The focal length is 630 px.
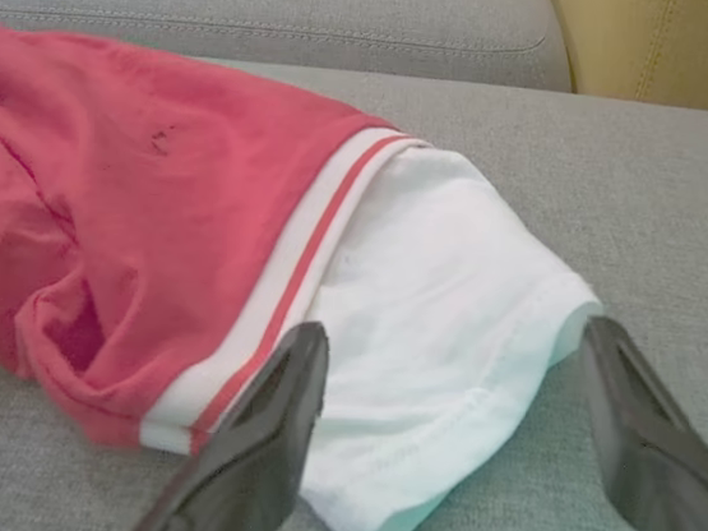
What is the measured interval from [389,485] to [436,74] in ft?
1.400

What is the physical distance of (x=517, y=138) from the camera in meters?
0.279

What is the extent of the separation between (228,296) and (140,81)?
11.1 cm

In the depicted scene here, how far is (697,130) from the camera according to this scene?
0.303 metres

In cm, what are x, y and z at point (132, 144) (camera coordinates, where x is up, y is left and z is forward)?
(3.7, 6.7, 20.5)

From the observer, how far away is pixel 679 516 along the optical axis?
6.7cm

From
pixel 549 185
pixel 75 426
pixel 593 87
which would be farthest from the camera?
pixel 593 87

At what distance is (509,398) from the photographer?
150 mm

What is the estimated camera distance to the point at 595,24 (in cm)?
51.7

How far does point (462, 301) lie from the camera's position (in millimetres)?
169

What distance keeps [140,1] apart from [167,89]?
0.344 m

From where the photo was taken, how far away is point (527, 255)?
16.8cm

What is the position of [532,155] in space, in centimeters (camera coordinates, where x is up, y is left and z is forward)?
(4.8, -7.7, 26.5)

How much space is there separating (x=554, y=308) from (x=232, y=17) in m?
0.448

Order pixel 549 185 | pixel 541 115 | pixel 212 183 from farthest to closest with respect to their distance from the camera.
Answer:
pixel 541 115
pixel 549 185
pixel 212 183

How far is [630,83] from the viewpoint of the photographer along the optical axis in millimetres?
468

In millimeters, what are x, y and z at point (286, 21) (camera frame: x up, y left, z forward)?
(193, 52, 516)

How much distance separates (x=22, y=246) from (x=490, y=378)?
4.58 inches

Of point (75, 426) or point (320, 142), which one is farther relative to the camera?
point (320, 142)

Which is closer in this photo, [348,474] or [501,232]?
[348,474]

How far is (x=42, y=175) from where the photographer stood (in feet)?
0.603

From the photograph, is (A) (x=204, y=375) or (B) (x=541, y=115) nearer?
(A) (x=204, y=375)

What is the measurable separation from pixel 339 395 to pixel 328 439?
0.013 metres
